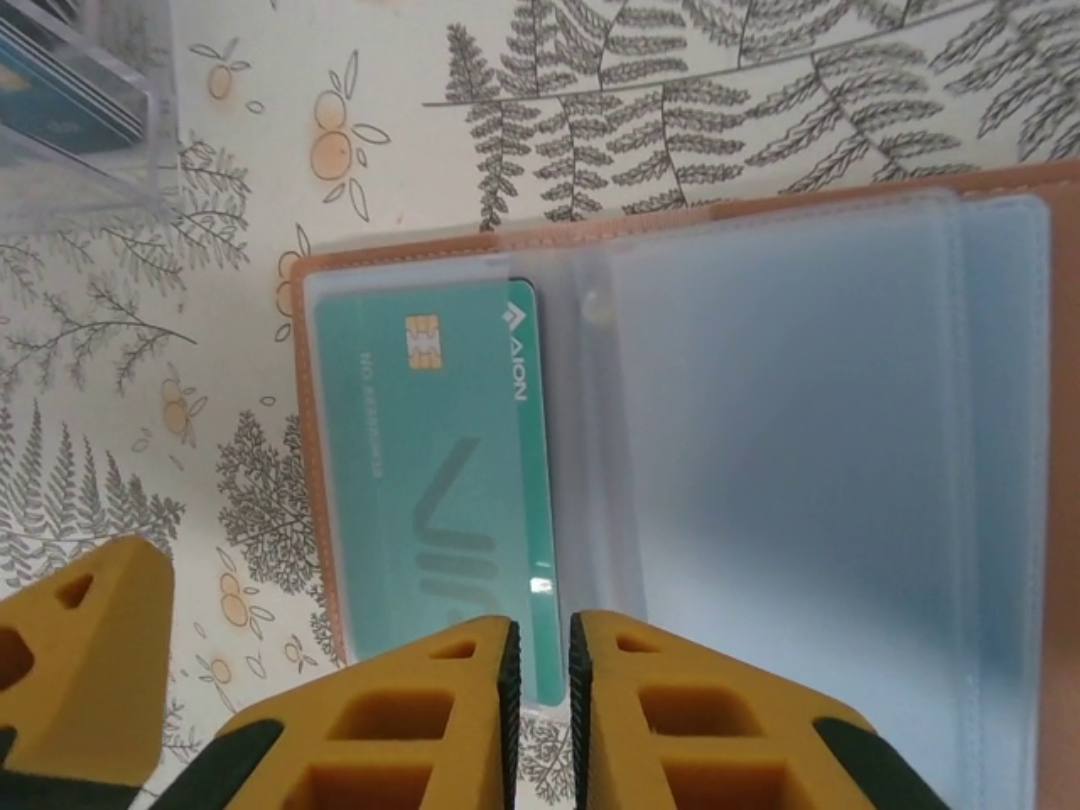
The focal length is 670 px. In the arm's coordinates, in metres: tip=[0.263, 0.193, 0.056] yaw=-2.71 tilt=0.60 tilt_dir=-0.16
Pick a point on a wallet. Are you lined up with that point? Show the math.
Wallet: pixel (766, 431)
Going straight down, the gripper lands at: (645, 557)
Error right in the image ≈ 0.021 m
Error up in the image ≈ 0.027 m
Image right, in the arm's axes = (cos(yaw), sin(yaw)) = (cos(-2.71), sin(-2.71)) = (-0.908, -0.418)
Image up, in the arm's axes = (-sin(yaw), cos(yaw)) = (0.418, -0.908)
Move = error right × image right + error up × image up = 0.021 × (-0.908, -0.418) + 0.027 × (0.418, -0.908) = (-0.008, -0.033) m
New position = tip + move = (0.263, 0.193) + (-0.008, -0.033) = (0.255, 0.160) m
Distance to move = √((-0.008)² + (-0.033)²) = 0.034 m
Lined up (within 0.02 m)? 0.034 ≥ 0.02, so no
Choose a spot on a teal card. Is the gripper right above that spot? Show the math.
Teal card: pixel (429, 370)
Going straight down, the gripper lands at: (645, 557)
Error right in the image ≈ -0.045 m
Error up in the image ≈ 0.035 m
Image right, in the arm's axes = (cos(yaw), sin(yaw)) = (cos(-2.71), sin(-2.71)) = (-0.908, -0.418)
Image up, in the arm's axes = (-sin(yaw), cos(yaw)) = (0.418, -0.908)
Move = error right × image right + error up × image up = -0.045 × (-0.908, -0.418) + 0.035 × (0.418, -0.908) = (0.055, -0.013) m
New position = tip + move = (0.263, 0.193) + (0.055, -0.013) = (0.318, 0.180) m
Distance to move = √(0.055² + (-0.013)²) = 0.057 m
Lined up (within 0.02 m)? 0.057 ≥ 0.02, so no
